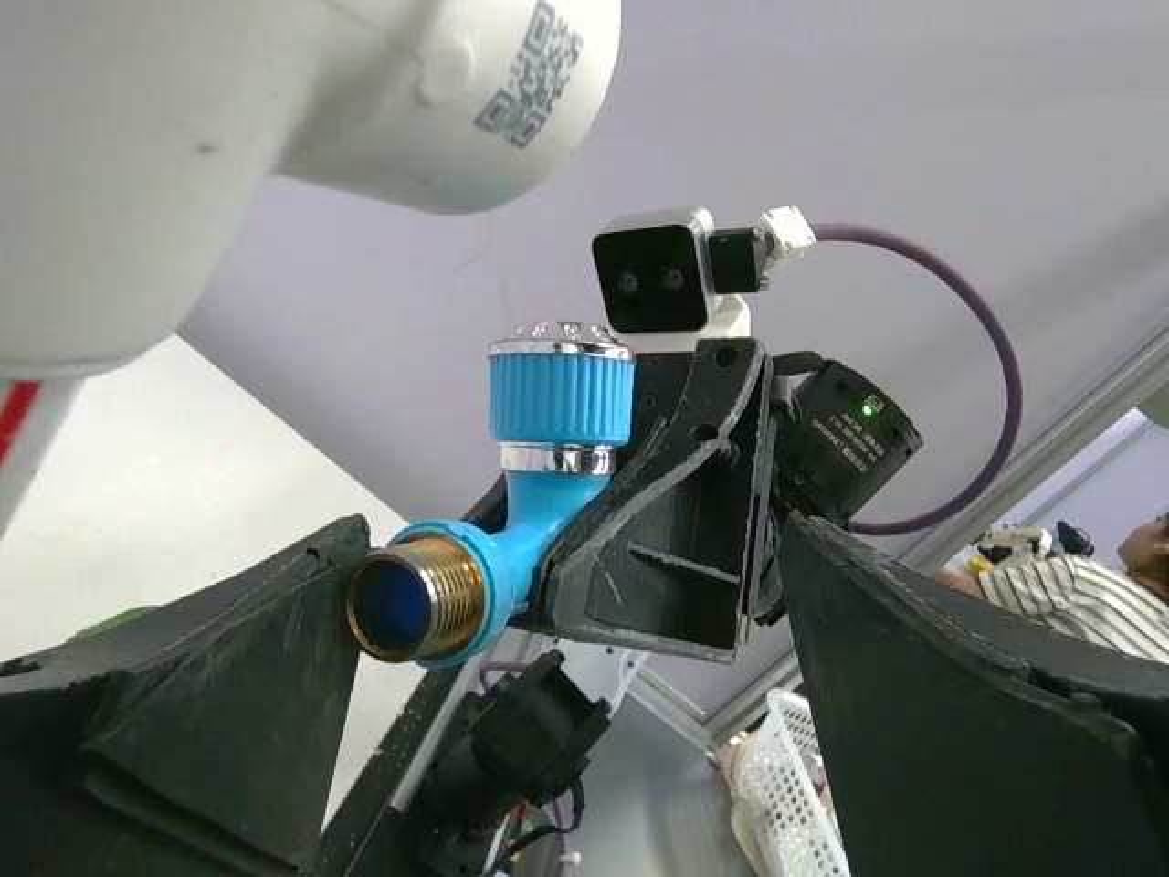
Not the length, the width: how wide is the ribbed knob located at 561,375?
Looks like 3.6 cm.

Tell me the distance between the ribbed knob located at 561,375 and the white basket located at 780,781.
That's roughly 68.3 cm.

Is the ribbed knob located at 561,375 farther from the camera than the white basket located at 780,781, or is it the other way around?
The more distant is the white basket.

